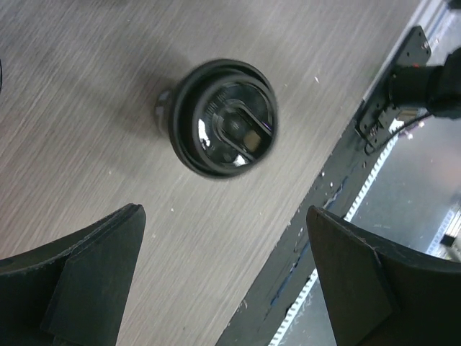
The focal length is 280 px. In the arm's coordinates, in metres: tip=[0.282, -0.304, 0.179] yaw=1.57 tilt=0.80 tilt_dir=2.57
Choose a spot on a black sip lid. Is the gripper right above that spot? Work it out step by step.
Black sip lid: at (223, 111)
Going straight down, the gripper lands at: (147, 160)
Error right in the picture ≈ 0.027 m
Error up in the picture ≈ 0.050 m
Picture right, in the arm's axes = (cos(yaw), sin(yaw)) = (cos(1.57), sin(1.57)) = (0.001, 1.000)
Picture up, in the arm's axes = (-sin(yaw), cos(yaw)) = (-1.000, 0.001)
Move = error right · picture right + error up · picture up = 0.027 · (0.001, 1.000) + 0.050 · (-1.000, 0.001) = (-0.050, 0.027) m
Goal = tip + move = (0.282, -0.304) + (-0.050, 0.027) = (0.232, -0.277) m
Distance to move = √((-0.050)² + 0.027²) = 0.057 m
Lined up (within 0.02 m)? 0.057 ≥ 0.02, so no
